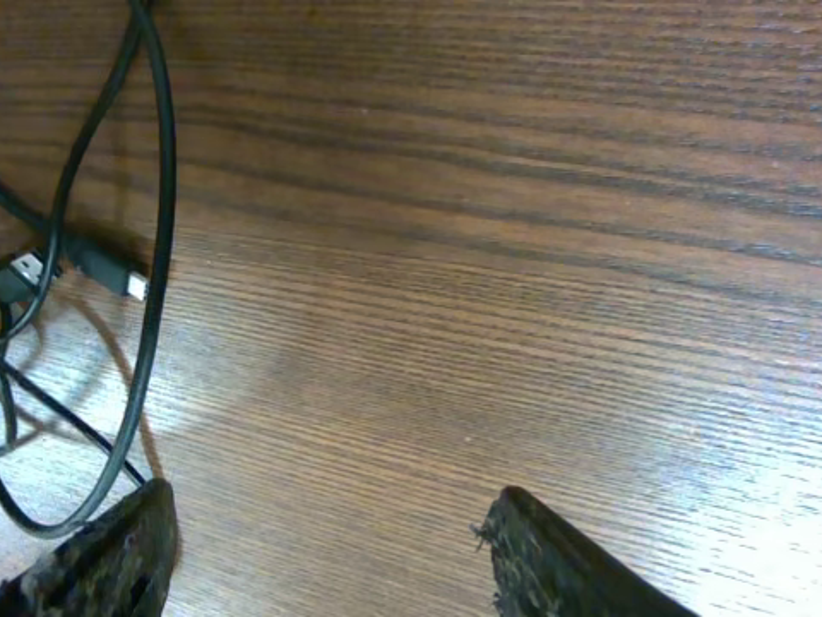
Prompt: how far is the plug at pixel 113,271 in front of gripper along the direction its pointing
Give it in cm. Answer in a sentence.
Response: The gripper's remaining advance to be level with the plug at pixel 113,271 is 9.3 cm.

Prompt: Vertically, in the tool's frame, how far is it from the tool tip's line to the plug at pixel 113,271 (cm)? Answer in a sentence.
Response: The gripper's vertical error to the plug at pixel 113,271, expressed in its own frame, is 0.8 cm up.

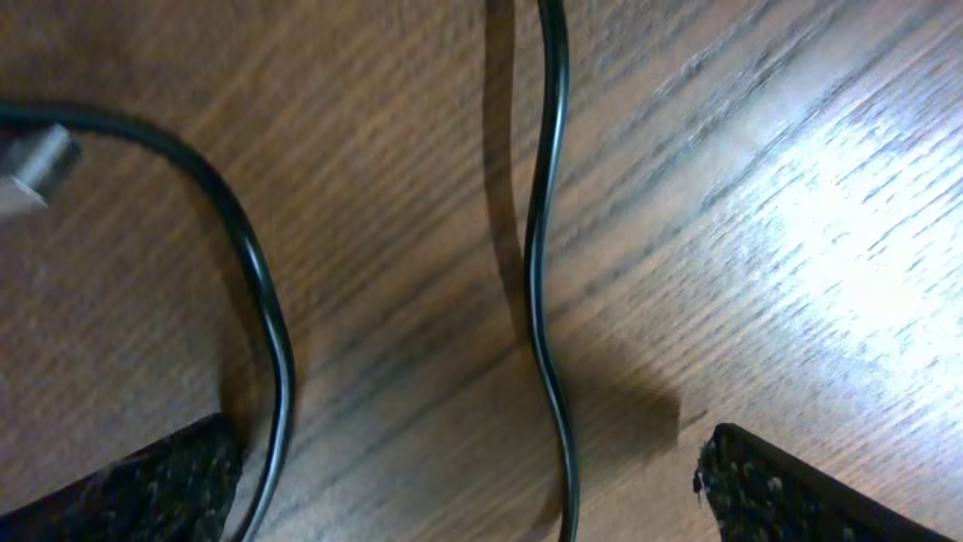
Prompt: how far is the greyish plug at pixel 29,158 in front of gripper along the direction its pointing
Give it in cm. Answer in a sentence.
Response: The gripper's remaining advance to be level with the greyish plug at pixel 29,158 is 0.8 cm.

Prompt: Vertically, in the tool's frame, how far is it from the tool tip's line to the greyish plug at pixel 29,158 (cm)? Answer in a sentence.
Response: The gripper's vertical error to the greyish plug at pixel 29,158, expressed in its own frame, is 5.4 cm up.

